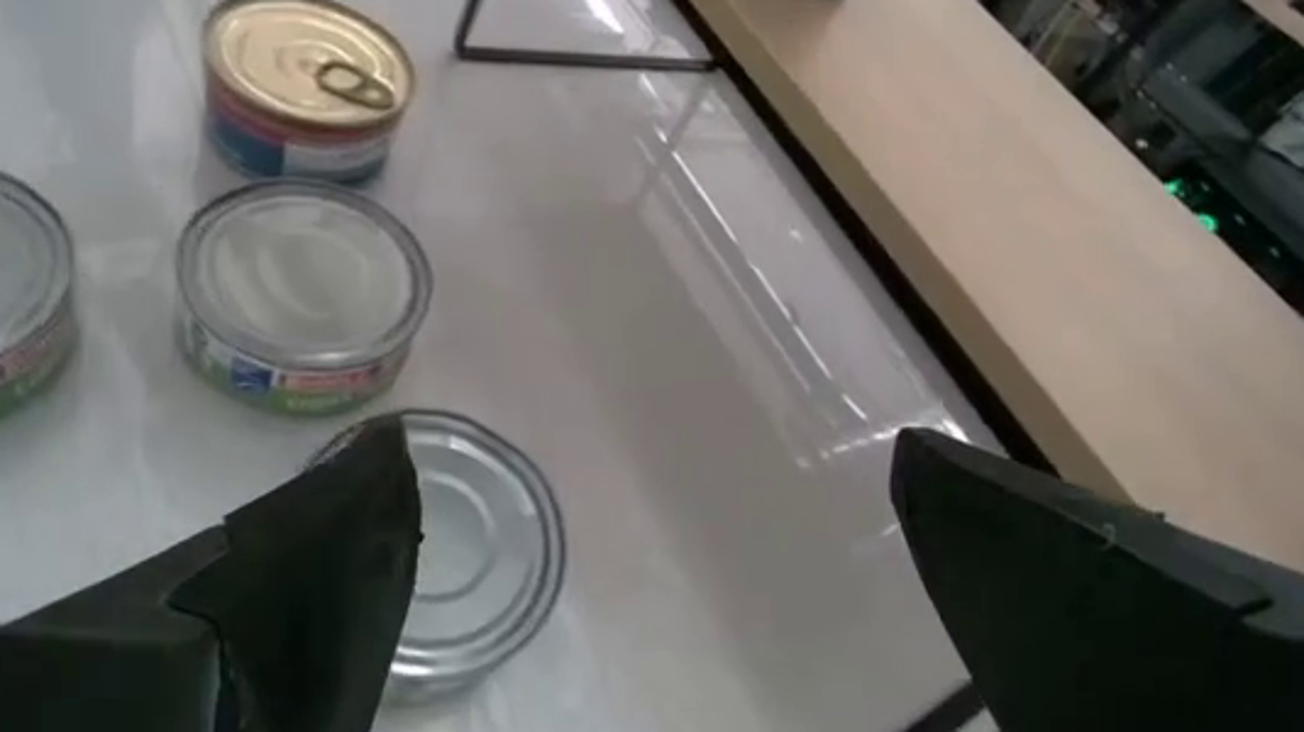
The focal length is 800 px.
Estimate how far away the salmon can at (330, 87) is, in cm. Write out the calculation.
Actual size: about 8.2 cm
Opposite edges: (205, 80), (412, 93)
Apparent size = sqrt((412 - 205)^2 + (93 - 80)^2) = 207 px
Distance from the camera = focal length * actual size / apparent size = 800 * 8.2 / 207 = 31.7 cm
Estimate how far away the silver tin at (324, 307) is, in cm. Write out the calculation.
Actual size: about 8.4 cm
Opposite edges: (178, 249), (412, 342)
Apparent size = sqrt((412 - 178)^2 + (342 - 249)^2) = 252 px
Distance from the camera = focal length * actual size / apparent size = 800 * 8.4 / 252 = 26.7 cm
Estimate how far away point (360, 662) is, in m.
0.082
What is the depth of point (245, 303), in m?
0.265
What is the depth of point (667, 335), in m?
0.385
